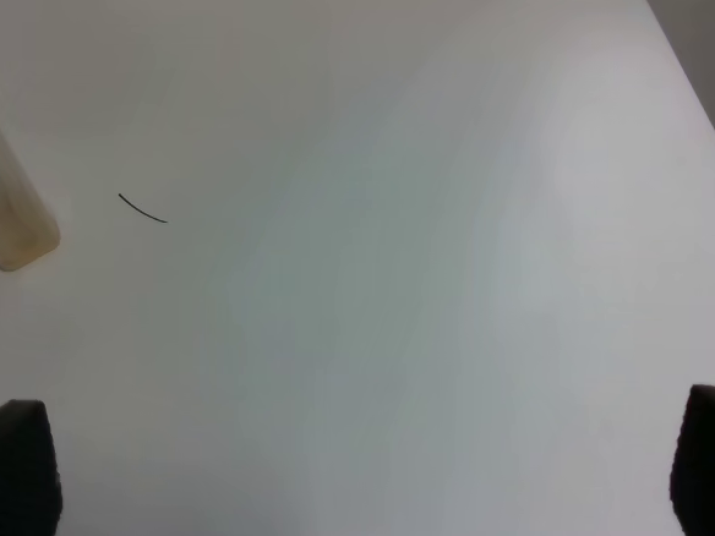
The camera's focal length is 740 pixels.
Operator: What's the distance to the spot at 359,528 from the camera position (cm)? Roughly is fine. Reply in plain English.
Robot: Looking through the camera, the spot at 359,528 is about 34 cm away.
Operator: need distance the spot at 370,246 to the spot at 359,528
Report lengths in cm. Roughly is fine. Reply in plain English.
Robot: distance from the spot at 370,246 to the spot at 359,528 is roughly 17 cm
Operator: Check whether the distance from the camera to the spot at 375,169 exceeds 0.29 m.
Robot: Yes
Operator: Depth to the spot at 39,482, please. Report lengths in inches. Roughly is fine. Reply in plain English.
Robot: The camera sees the spot at 39,482 at a depth of 4 in.
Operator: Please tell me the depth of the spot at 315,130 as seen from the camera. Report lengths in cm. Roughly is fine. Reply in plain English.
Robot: The distance from the camera to the spot at 315,130 is 50 cm.
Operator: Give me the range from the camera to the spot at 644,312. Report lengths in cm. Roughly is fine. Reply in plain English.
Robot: The range from the camera to the spot at 644,312 is 42 cm.
